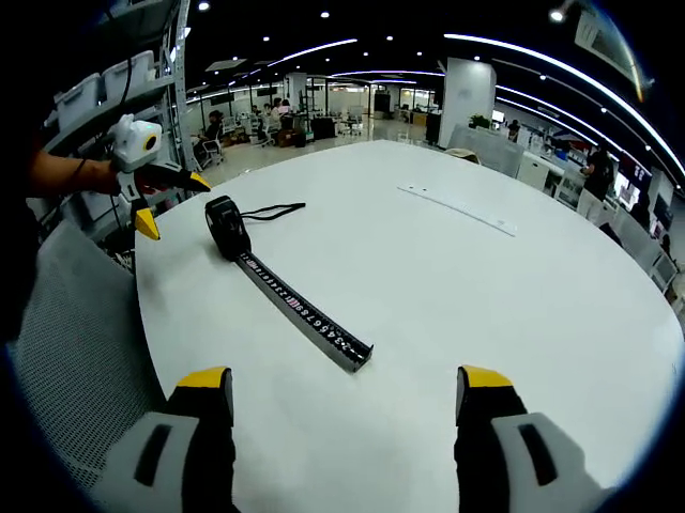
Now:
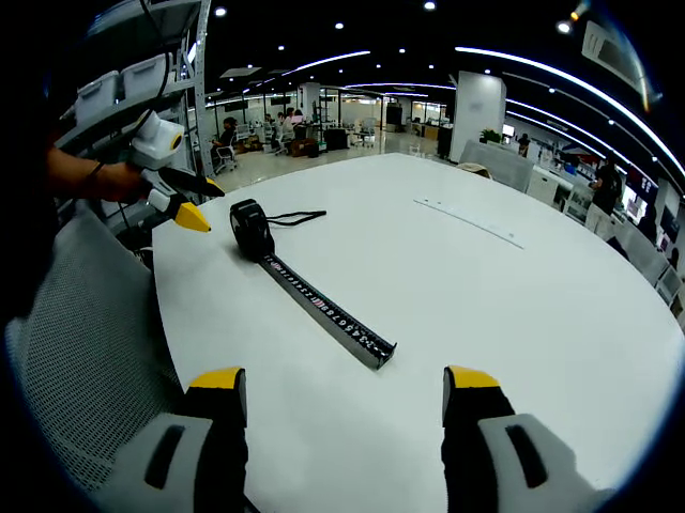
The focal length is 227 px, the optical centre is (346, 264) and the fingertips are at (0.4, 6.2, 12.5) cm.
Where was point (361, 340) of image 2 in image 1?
[336, 342]
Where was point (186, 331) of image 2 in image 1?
[168, 336]
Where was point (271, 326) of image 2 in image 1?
[247, 328]
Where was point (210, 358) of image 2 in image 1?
[190, 363]
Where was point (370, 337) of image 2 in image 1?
[346, 338]
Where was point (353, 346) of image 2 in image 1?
[328, 348]
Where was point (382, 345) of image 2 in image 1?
[359, 347]
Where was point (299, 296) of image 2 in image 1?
[273, 296]
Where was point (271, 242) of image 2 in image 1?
[246, 239]
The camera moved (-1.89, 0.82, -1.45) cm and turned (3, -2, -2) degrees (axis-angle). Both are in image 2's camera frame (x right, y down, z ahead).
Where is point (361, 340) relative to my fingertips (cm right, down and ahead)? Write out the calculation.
In image 1: (336, 342)
Lens distortion: small
With the camera's turn undone = (336, 342) rotated by (-3, 2, 2) degrees = (341, 355)
Shift in x = 341 - 361 = -20 px
Pixels from centre = 341 - 346 = -5 px
Depth = (focal length · move right - pixels from centre · move ahead) / shift = (227 · (-1.89) - (-5) · (-1.45)) / (-20) = (-429.03 - 7.25) / (-20) = -436.28 / (-20) = 21.8 cm
Right of the camera ≈ 1.5 cm
Down from the camera ≈ 7.6 cm
Offset = (right, down, depth) - fingertips = (1.5, 7.6, 21.8) - (0.4, 6.2, 12.5) = (1.1, 1.4, 9.3) cm
Between the fingers? no
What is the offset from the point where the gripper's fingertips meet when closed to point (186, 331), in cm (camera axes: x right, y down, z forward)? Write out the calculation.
In image 1: (168, 336)
Lens distortion: too large to triangulate
Depth by eye ≈ 22.1 cm
Right of the camera ≈ -19.7 cm
Down from the camera ≈ 8.3 cm
Offset = (right, down, depth) - fingertips = (-19.7, 8.3, 22.1) - (0.4, 6.2, 12.5) = (-20.1, 2.1, 9.6) cm
Between the fingers? no
